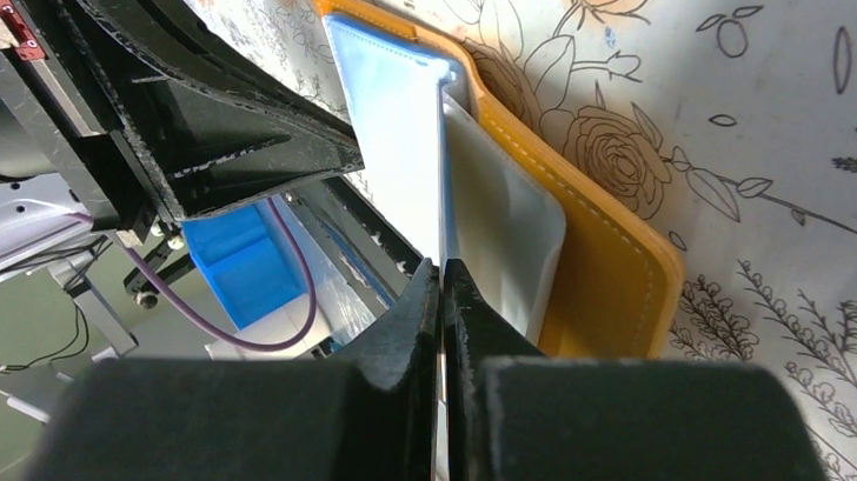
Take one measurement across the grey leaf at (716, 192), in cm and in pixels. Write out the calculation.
Physical size: about 1.1 cm
Edges: (688, 171), (738, 209)
Size in the image = sqrt((738 - 688)^2 + (209 - 171)^2) = 63 px
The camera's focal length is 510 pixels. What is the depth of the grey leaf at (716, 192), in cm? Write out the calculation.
Depth = focal length * physical size / size in the image = 510 * 1.1 / 63 = 8.9 cm
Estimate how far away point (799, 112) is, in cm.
7.2
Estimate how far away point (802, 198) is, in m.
0.078
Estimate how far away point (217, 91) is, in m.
0.184
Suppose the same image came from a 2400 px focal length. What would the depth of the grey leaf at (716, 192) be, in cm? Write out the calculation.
Depth = focal length * physical size / size in the image = 2400 * 1.1 / 63 = 41.9 cm
